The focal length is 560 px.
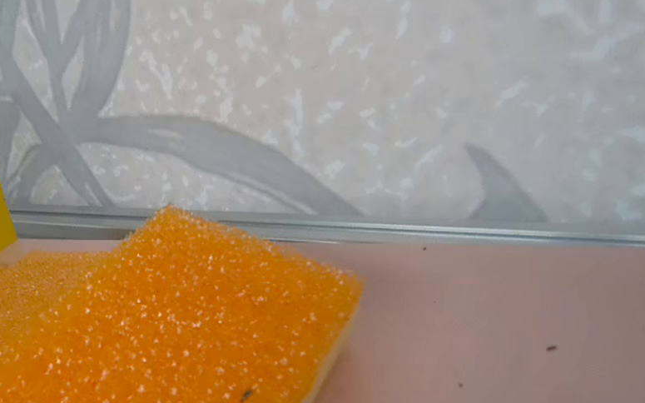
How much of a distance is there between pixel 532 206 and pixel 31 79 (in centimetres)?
30.9

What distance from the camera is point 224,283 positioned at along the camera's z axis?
0.536 ft

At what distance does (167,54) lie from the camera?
0.331 meters

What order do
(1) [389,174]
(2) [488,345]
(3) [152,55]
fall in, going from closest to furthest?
1. (2) [488,345]
2. (1) [389,174]
3. (3) [152,55]

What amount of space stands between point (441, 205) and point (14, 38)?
28.7 centimetres

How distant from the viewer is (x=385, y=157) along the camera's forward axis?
0.313 m

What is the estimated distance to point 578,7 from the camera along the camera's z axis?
271 mm

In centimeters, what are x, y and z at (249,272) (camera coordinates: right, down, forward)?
(-2.2, 2.0, 16.9)

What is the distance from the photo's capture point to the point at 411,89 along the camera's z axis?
299 mm

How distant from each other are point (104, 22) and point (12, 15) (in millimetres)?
78

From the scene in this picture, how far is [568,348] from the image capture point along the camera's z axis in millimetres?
177

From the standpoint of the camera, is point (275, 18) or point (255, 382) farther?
point (275, 18)

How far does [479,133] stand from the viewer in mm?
296

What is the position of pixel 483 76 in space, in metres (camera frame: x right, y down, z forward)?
(0.062, -0.047, 0.289)

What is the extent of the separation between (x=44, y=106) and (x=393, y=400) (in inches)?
12.70

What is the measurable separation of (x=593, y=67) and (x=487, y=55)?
37mm

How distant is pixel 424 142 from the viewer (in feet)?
1.001

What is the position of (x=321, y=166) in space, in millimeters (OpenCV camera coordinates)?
(-4, -16, 325)

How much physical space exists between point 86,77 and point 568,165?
26.4cm

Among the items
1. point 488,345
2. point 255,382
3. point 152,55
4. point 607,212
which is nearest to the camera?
point 255,382

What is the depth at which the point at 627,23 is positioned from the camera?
0.883 ft

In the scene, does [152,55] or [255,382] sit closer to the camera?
[255,382]
